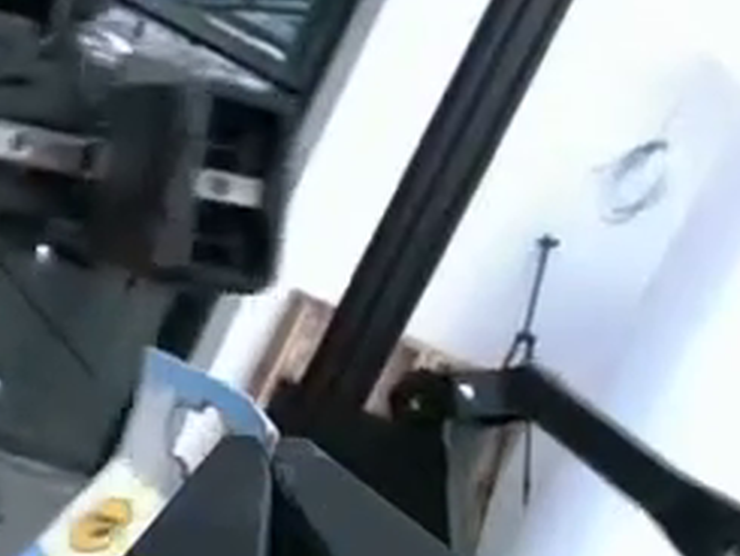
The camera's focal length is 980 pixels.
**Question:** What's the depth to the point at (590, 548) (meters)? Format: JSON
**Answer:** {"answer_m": 3.606}

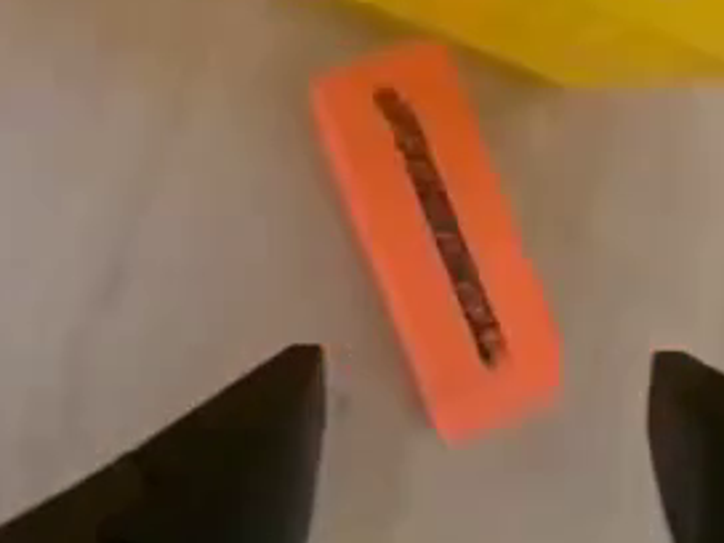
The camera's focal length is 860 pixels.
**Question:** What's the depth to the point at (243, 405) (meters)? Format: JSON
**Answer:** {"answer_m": 0.086}

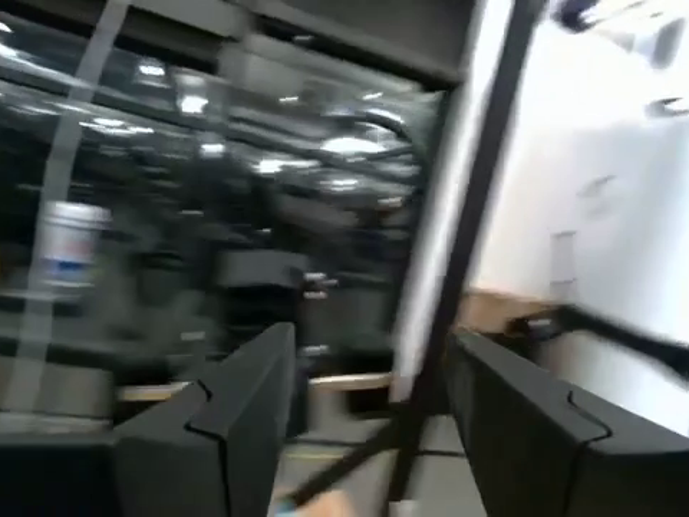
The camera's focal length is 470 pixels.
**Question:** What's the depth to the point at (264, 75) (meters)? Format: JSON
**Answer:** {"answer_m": 3.256}

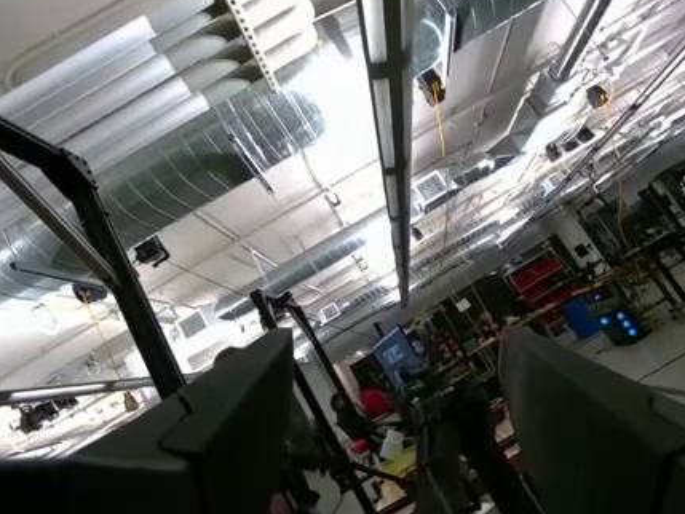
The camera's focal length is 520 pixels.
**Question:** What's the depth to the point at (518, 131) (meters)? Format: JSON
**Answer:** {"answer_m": 5.397}

